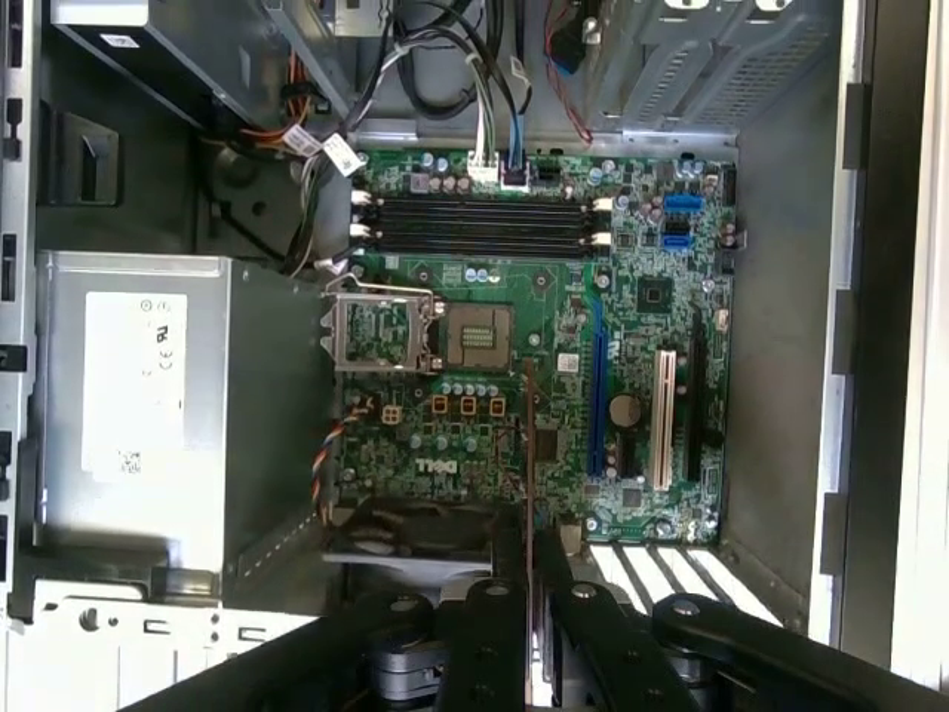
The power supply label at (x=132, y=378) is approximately 0.043 m in width.
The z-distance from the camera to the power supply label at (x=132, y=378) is 0.238 m.
